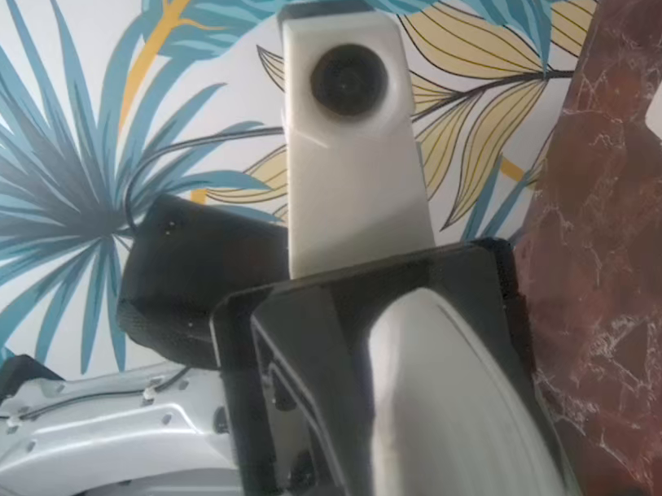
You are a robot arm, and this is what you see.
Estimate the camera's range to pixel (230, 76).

25.2 in.

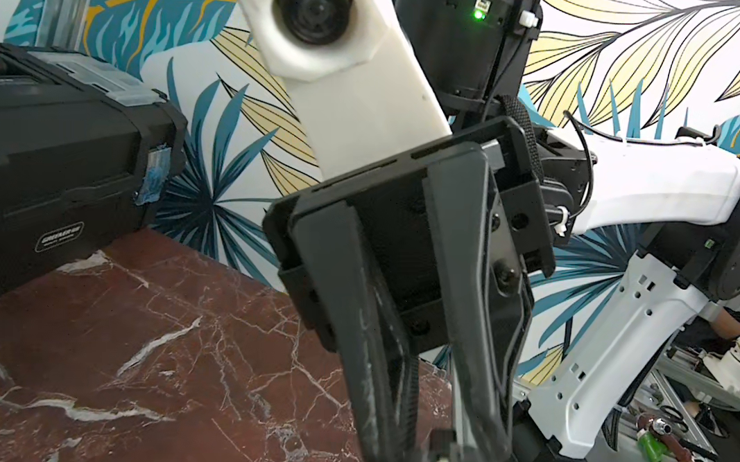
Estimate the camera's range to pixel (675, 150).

12.8 in.

